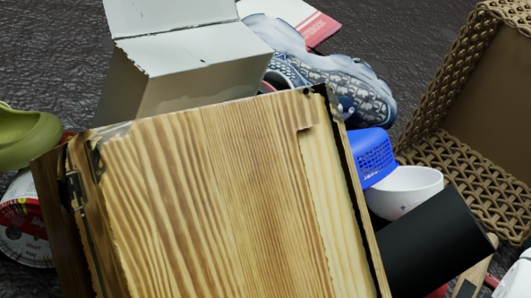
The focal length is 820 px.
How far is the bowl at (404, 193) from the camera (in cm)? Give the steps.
Endpoints: (371, 212), (437, 169)
Actual size ≈ 10.2 cm
Apparent size = √((437 − 371)² + (212 − 169)²) = 79 px
Depth = focal length × actual size / apparent size = 820 × 10.2 / 79 = 105.9 cm
